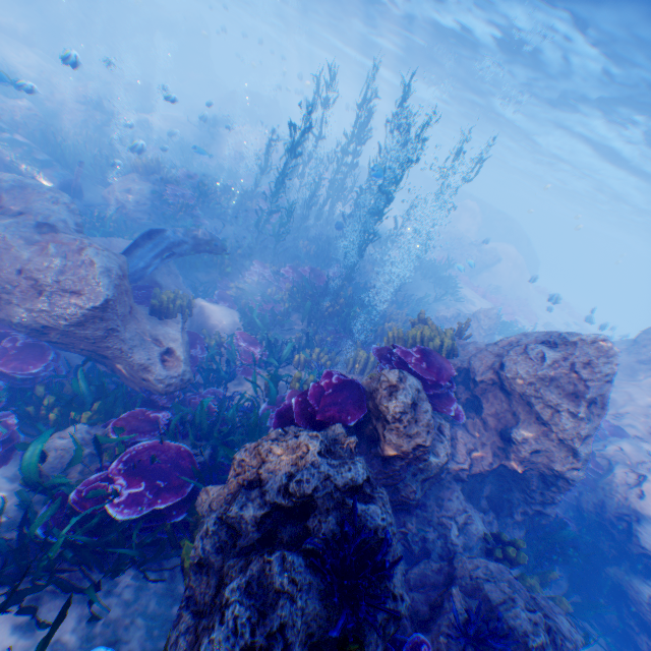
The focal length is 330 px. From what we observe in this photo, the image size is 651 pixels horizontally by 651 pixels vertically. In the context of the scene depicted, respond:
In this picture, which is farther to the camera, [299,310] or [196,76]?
[196,76]

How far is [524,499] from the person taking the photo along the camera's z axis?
21.3 ft

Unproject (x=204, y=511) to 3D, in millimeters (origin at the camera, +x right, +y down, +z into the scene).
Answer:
(-1324, 2038, 3574)

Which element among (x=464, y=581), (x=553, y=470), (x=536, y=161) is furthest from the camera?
(x=536, y=161)

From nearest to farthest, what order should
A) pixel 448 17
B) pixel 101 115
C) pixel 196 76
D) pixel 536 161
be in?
1. pixel 448 17
2. pixel 101 115
3. pixel 536 161
4. pixel 196 76

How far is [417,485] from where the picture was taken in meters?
4.54

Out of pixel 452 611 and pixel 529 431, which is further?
pixel 529 431

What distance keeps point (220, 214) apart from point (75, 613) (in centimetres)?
1373

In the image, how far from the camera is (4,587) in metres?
3.40

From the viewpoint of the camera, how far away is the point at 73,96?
1809 centimetres

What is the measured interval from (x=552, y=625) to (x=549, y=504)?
3.16 meters

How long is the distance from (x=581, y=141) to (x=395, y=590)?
107 feet

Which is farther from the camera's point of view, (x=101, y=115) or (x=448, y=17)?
(x=101, y=115)

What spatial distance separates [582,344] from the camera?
5852mm

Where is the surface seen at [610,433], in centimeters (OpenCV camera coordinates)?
(857, 325, 977)

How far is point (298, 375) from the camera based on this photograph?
22.5 feet

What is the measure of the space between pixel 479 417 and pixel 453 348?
1.60 m

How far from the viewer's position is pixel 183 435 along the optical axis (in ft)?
18.8

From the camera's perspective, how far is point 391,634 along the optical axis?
2480 millimetres

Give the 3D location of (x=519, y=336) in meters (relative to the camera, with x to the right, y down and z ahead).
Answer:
(4.25, 0.23, 7.13)

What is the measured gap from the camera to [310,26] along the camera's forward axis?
103ft

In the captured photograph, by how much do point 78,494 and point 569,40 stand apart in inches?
846

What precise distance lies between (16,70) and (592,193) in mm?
53641
